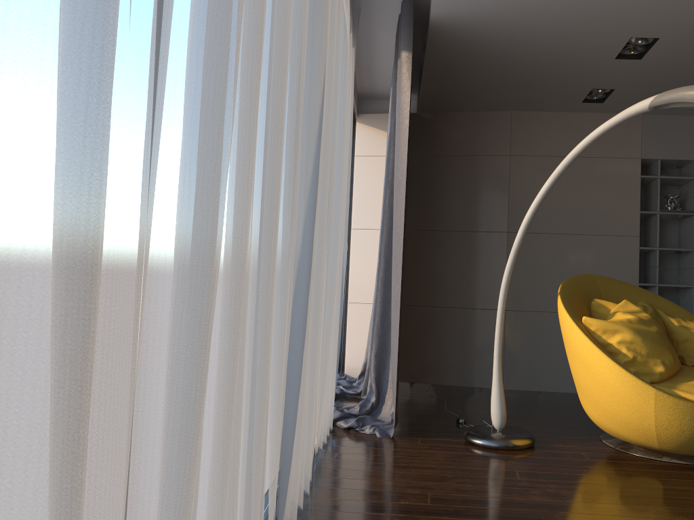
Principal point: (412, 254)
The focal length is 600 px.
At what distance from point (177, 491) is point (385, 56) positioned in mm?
4368

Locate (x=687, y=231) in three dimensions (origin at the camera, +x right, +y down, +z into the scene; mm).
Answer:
(2490, -201, 5399)

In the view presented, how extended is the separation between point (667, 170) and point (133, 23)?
5708 mm

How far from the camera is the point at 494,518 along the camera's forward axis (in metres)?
2.27

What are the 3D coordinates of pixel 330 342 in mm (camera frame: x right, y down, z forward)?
(-413, 446, 2992)

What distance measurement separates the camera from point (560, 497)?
99.8 inches

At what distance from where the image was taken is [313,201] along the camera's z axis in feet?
6.41

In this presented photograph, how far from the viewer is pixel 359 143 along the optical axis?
567cm

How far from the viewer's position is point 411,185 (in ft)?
18.2

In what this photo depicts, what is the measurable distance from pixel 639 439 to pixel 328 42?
2.42m

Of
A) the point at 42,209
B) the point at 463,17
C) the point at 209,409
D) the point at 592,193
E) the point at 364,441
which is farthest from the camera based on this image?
the point at 592,193

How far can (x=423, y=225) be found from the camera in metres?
5.49

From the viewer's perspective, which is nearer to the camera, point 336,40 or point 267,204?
point 267,204

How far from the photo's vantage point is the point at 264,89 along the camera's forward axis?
1341mm

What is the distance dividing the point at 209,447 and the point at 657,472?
2.59m

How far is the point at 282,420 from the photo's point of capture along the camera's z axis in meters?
1.59

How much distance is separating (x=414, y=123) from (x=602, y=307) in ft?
8.91

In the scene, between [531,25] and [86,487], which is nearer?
[86,487]

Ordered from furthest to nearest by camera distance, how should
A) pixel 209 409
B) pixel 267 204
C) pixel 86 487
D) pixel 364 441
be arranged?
pixel 364 441 > pixel 267 204 > pixel 209 409 > pixel 86 487

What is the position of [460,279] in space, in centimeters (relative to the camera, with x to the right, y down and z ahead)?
(43, 23, 539)

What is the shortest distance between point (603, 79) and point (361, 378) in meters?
3.04

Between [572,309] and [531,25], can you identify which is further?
[531,25]

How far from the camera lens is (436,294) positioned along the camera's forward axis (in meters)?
5.42
